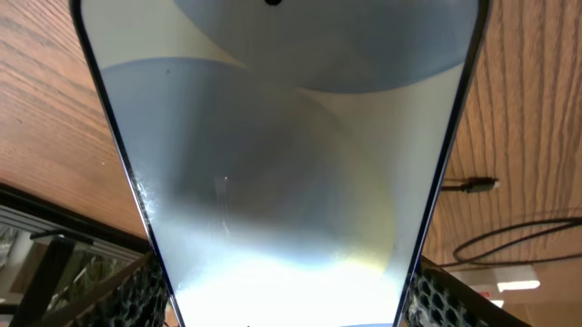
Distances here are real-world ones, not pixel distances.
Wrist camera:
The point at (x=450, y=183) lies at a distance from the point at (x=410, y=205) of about 21.5 cm.
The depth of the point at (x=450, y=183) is 25.8 cm.
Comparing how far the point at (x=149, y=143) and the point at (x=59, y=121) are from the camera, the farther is the point at (x=59, y=121).
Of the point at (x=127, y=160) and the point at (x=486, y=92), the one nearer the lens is the point at (x=127, y=160).
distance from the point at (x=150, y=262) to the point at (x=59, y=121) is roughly 18.0 cm
